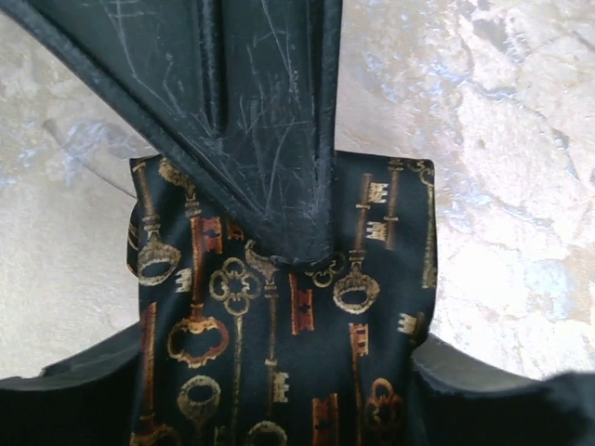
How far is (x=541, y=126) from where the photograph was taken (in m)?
0.18

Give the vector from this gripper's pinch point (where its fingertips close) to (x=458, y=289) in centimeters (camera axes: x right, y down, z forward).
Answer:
(6.7, 0.1, 0.6)

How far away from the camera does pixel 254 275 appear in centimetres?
8.5

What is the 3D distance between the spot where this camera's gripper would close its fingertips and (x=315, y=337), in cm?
6.7

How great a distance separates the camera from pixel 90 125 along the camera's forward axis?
0.594 ft

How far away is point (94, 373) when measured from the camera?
70 millimetres

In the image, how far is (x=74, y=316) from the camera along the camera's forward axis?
0.15 m

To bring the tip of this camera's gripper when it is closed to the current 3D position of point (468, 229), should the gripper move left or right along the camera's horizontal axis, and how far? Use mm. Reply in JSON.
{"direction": "right", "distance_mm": 74}

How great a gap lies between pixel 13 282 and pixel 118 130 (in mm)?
75

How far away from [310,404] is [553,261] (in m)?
0.13

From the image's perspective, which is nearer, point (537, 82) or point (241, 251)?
point (241, 251)

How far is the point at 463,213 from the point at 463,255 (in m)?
0.02

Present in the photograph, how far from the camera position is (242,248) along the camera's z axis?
8.7 centimetres

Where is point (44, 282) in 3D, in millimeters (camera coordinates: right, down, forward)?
(-99, 23, 158)

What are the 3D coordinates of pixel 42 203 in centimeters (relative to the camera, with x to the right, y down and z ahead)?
(-10.7, -0.8, 16.9)

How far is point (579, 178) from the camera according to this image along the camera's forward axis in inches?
6.68

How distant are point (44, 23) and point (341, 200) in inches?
2.56

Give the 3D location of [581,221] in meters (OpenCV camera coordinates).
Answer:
(0.118, -0.001, 0.163)

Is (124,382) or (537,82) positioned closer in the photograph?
(124,382)

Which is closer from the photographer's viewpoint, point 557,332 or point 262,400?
point 262,400

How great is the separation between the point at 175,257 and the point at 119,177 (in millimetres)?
105

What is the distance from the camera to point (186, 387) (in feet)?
0.26

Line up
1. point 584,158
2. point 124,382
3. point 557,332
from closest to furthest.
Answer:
point 124,382 < point 557,332 < point 584,158

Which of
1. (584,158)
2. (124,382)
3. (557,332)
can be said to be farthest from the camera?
(584,158)

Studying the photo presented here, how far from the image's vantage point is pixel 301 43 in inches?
3.00

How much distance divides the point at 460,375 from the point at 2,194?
188 mm

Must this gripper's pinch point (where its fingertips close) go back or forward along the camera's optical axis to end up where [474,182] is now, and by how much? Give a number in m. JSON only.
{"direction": "forward", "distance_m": 0.022}
